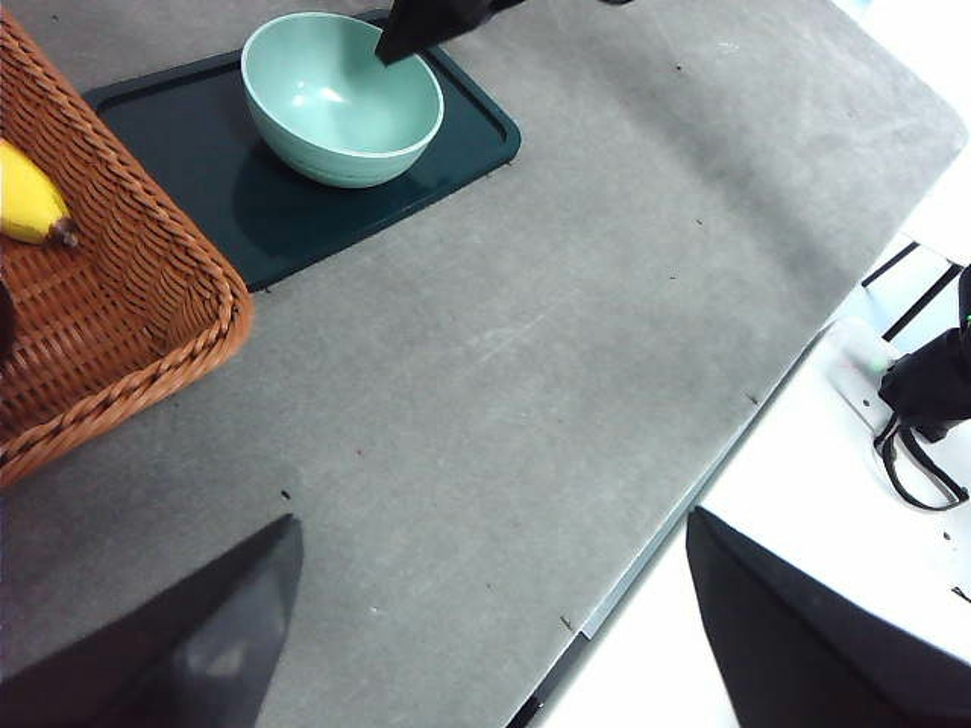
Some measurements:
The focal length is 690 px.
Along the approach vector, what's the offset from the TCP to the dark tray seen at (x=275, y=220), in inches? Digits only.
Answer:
13
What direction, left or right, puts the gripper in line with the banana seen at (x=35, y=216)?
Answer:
left
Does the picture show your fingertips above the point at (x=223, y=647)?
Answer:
yes
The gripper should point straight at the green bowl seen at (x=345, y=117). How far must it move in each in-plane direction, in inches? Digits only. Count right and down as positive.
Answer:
-4, -3
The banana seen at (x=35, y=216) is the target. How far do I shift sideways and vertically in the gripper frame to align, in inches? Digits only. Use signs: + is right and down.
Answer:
-9, -1
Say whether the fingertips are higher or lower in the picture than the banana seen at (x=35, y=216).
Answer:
lower
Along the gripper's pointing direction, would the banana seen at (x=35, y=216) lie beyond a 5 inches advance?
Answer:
yes
